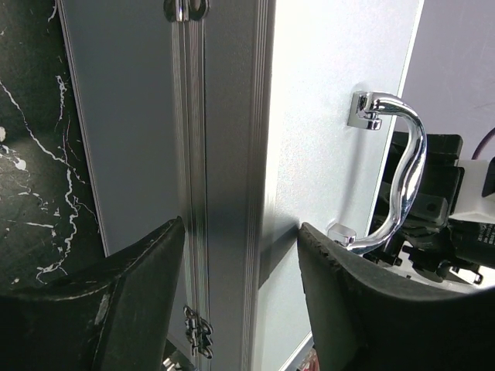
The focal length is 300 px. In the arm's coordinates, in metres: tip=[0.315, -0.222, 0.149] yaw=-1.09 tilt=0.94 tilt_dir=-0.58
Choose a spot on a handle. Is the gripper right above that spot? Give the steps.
Handle: pixel (368, 104)
Spot straight below the gripper: (238, 226)
Gap right in the image ~ 0.057 m
Gap up in the image ~ 0.055 m
Image right, in the arm's axes = (cos(yaw), sin(yaw)) = (cos(-1.09), sin(-1.09)) = (0.462, -0.887)
Image up, in the arm's axes = (-sin(yaw), cos(yaw)) = (0.887, 0.462)
Move = gap right * image right + gap up * image up = 0.057 * (0.462, -0.887) + 0.055 * (0.887, 0.462) = (0.075, -0.025) m
New position = tip + move = (0.315, -0.222) + (0.075, -0.025) = (0.390, -0.247) m
Distance to move = sqrt(0.075**2 + (-0.025)**2) = 0.079 m
Lined up (within 0.02 m)? 0.079 >= 0.02, so no
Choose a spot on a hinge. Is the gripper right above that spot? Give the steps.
Hinge: pixel (179, 11)
Spot straight below the gripper: (238, 226)
Gap right in the image ~ -0.014 m
Gap up in the image ~ 0.092 m
Image right, in the arm's axes = (cos(yaw), sin(yaw)) = (cos(-1.09), sin(-1.09)) = (0.462, -0.887)
Image up, in the arm's axes = (-sin(yaw), cos(yaw)) = (0.887, 0.462)
Move = gap right * image right + gap up * image up = -0.014 * (0.462, -0.887) + 0.092 * (0.887, 0.462) = (0.075, 0.055) m
New position = tip + move = (0.315, -0.222) + (0.075, 0.055) = (0.390, -0.167) m
Distance to move = sqrt(0.075**2 + 0.055**2) = 0.093 m
Lined up (within 0.02 m)? 0.093 >= 0.02, so no
